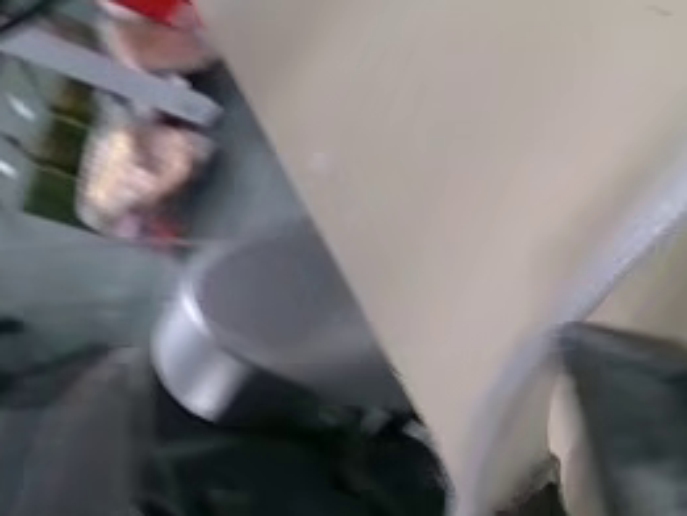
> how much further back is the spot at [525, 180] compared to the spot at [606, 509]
7.9 centimetres
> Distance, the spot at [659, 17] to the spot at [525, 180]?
3.2 centimetres
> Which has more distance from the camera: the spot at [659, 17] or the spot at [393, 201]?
the spot at [393, 201]
